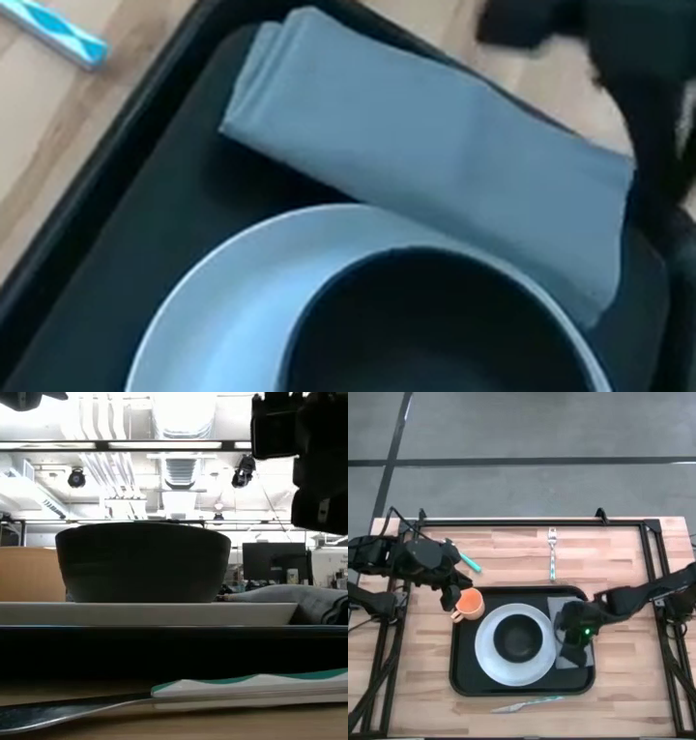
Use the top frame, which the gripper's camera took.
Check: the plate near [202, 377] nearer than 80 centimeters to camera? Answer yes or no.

Yes.

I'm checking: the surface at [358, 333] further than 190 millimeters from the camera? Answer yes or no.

Yes.

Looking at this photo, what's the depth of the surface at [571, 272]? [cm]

48.9 centimeters.

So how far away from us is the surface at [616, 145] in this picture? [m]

0.590 meters.

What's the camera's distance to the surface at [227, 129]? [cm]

45.8 centimeters.

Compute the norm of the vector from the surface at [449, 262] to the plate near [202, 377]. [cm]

13.0 centimeters.

